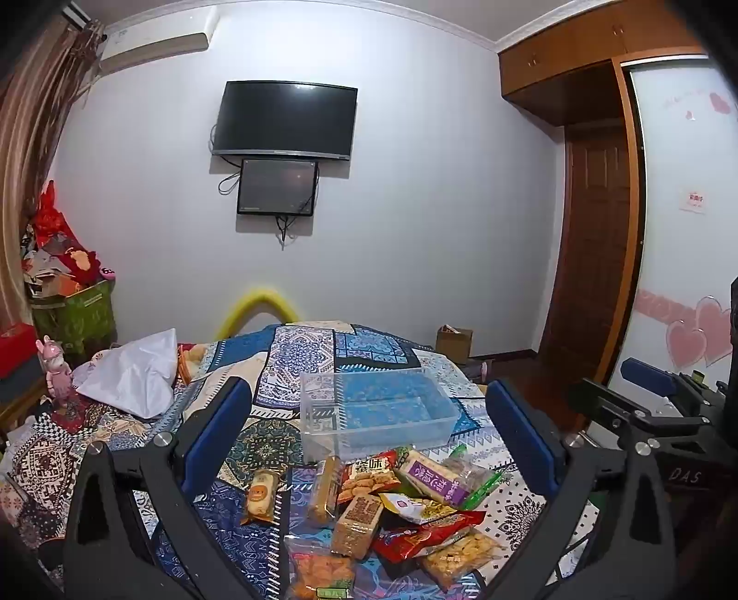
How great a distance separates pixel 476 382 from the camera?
150.1 cm

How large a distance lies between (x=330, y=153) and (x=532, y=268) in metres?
1.69

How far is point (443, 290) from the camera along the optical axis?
178.2 centimetres

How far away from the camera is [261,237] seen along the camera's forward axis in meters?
1.40

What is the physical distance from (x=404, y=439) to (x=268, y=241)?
1283 millimetres

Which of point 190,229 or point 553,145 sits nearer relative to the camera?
point 190,229

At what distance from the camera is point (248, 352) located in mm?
723

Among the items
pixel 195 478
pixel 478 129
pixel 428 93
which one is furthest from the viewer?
pixel 478 129

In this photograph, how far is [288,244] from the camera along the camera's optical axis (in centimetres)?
145.2

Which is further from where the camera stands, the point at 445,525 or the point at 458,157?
the point at 458,157

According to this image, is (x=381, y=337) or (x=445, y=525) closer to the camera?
(x=445, y=525)

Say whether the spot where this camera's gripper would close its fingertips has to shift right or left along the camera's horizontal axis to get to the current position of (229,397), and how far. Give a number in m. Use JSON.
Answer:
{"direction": "left", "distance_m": 0.054}

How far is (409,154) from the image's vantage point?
148.9cm

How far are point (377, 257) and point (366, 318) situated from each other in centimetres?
37.0

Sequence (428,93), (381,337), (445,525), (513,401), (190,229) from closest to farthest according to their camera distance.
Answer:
(513,401) < (445,525) < (381,337) < (190,229) < (428,93)

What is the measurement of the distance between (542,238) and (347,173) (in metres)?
1.58

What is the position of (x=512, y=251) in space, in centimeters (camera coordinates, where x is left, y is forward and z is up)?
(-103.8, 186.4, 33.8)

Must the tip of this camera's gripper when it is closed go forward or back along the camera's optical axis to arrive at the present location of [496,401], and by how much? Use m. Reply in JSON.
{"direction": "back", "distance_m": 0.024}

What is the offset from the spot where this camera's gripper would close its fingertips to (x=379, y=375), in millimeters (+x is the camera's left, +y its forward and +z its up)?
(-24, 506, -144)

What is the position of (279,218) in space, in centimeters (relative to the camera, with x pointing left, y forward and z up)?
(47.2, 140.1, 41.9)

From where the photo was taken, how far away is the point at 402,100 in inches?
54.38

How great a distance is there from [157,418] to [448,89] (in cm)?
219.6

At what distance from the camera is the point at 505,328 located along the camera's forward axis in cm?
204.3

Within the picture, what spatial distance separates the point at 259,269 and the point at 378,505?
138.2cm

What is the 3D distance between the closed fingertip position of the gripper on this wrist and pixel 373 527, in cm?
21.6

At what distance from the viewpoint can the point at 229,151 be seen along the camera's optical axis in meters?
1.16

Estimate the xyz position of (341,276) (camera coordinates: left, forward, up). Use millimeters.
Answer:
(156, 1579, 120)
